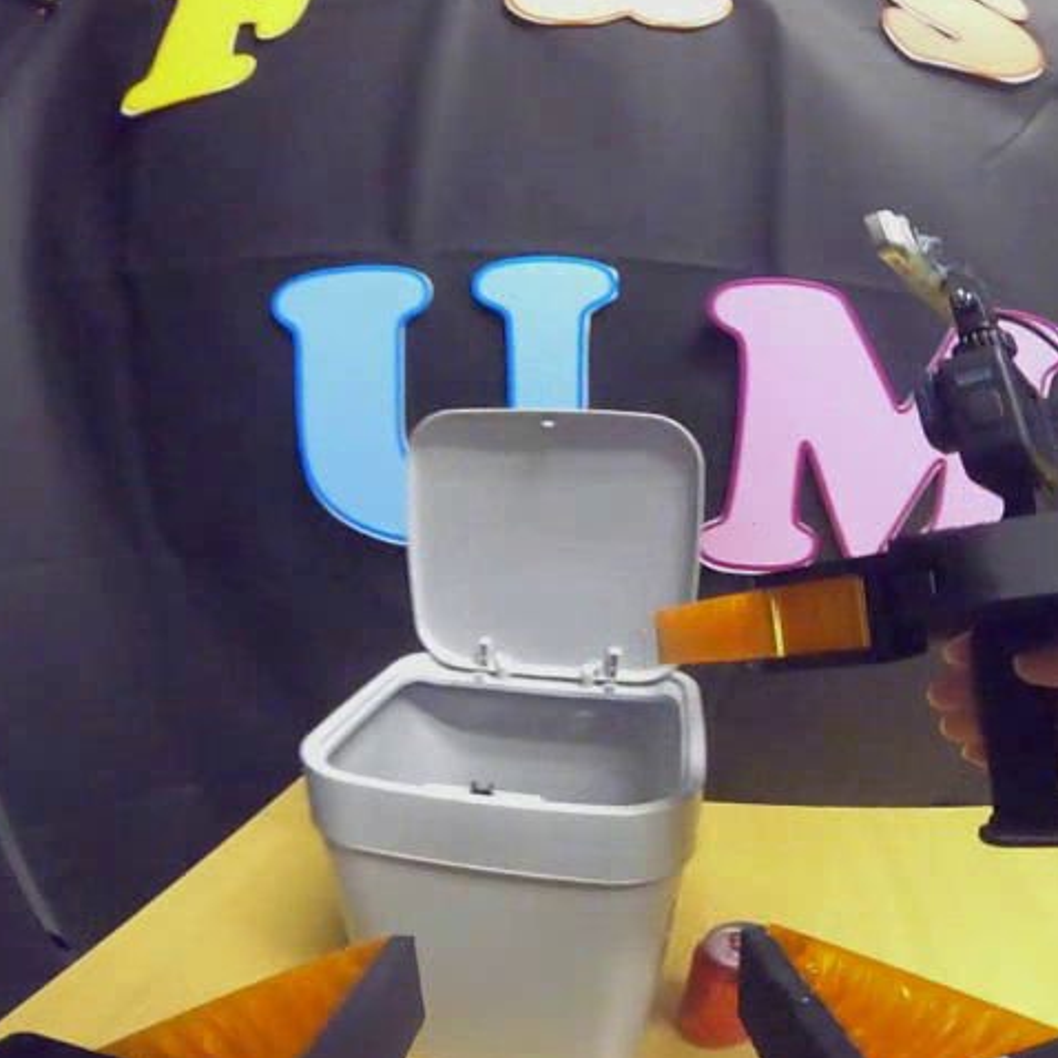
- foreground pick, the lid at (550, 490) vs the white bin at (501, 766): lid
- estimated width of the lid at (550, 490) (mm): 197
